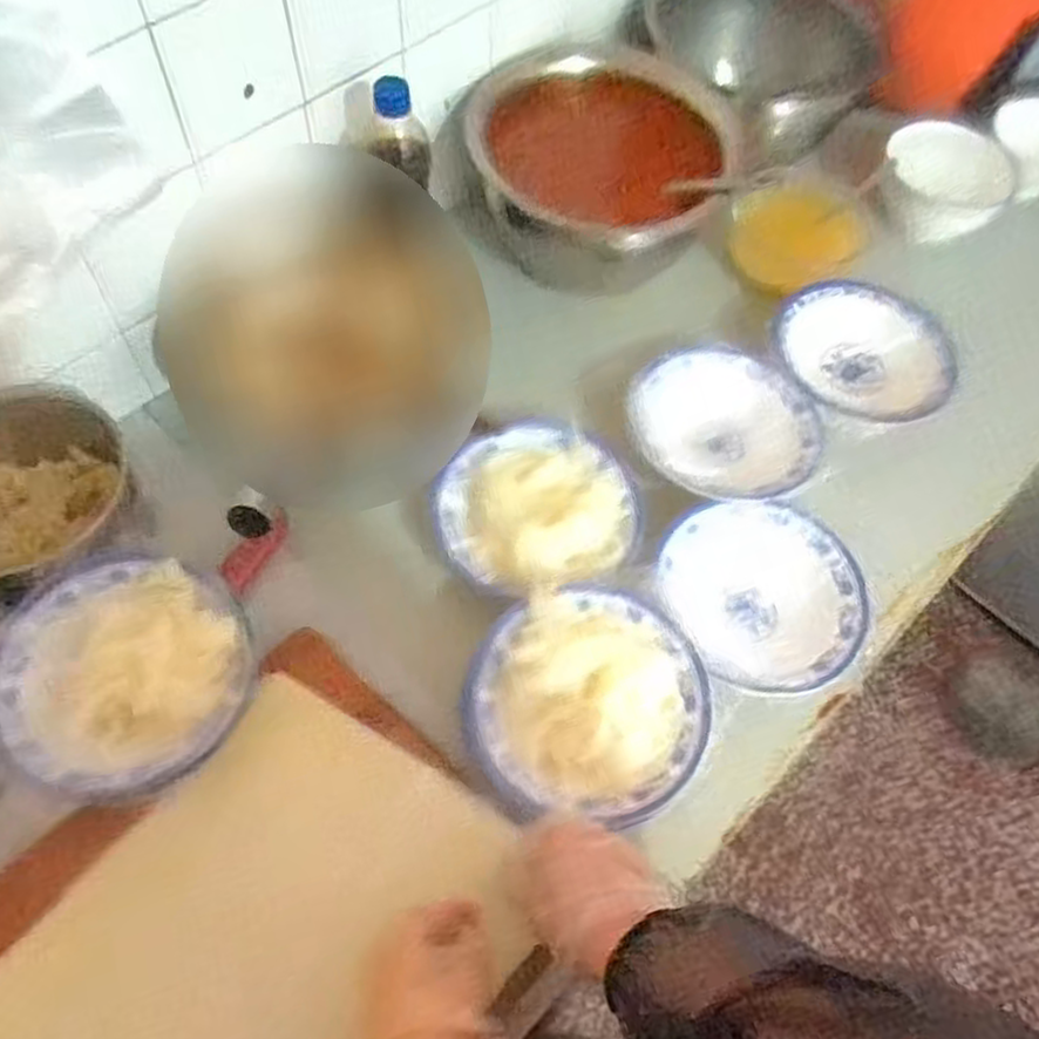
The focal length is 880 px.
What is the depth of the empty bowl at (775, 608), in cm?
70.8
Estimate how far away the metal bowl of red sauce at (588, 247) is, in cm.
85.9
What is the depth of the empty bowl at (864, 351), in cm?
86.5
